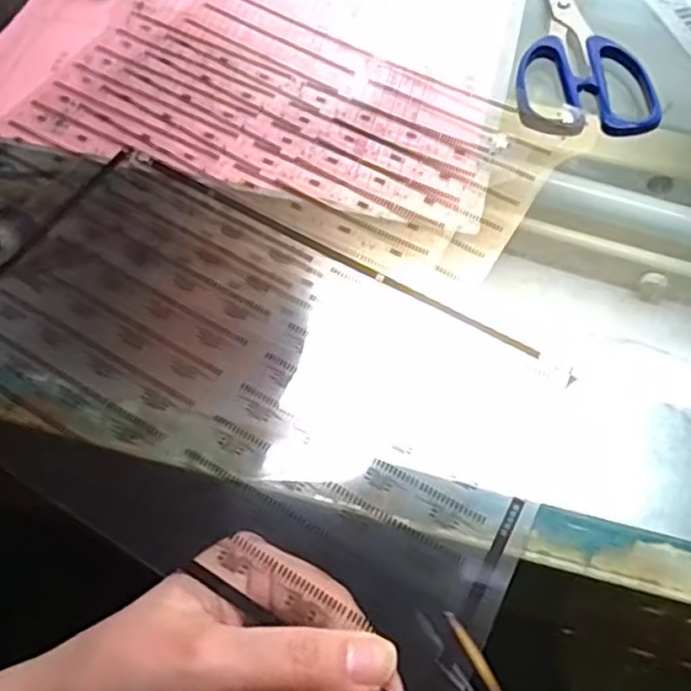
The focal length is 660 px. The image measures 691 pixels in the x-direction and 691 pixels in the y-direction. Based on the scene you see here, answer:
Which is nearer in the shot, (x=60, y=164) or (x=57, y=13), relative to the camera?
(x=60, y=164)

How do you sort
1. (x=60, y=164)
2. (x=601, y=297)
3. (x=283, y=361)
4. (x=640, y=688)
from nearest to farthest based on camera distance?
(x=283, y=361) < (x=60, y=164) < (x=601, y=297) < (x=640, y=688)

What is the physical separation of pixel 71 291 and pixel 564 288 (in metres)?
0.349

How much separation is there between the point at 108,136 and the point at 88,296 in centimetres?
10.2

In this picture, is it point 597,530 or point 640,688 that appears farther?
point 640,688

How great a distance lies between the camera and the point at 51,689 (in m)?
0.224

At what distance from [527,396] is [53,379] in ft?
0.685

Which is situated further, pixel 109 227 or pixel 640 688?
pixel 640 688

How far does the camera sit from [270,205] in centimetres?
33.6

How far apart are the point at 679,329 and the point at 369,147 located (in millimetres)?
297

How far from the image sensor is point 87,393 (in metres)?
0.298

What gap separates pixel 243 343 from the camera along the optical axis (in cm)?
29.9

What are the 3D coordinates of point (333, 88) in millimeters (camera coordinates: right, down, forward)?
(-7, -147, 368)

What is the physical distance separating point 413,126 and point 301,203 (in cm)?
7.8

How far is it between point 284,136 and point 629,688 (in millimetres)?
935

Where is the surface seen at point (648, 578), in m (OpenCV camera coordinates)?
(0.117, 0.089, 0.258)

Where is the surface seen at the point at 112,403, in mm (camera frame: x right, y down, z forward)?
(-99, 23, 297)

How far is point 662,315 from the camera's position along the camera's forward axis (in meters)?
0.494

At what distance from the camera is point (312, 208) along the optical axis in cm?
33.3

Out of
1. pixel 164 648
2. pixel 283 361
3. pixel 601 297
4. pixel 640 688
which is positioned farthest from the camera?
pixel 640 688

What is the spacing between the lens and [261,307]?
1.010ft

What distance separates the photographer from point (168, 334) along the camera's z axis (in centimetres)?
30.2

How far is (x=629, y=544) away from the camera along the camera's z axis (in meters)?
0.262
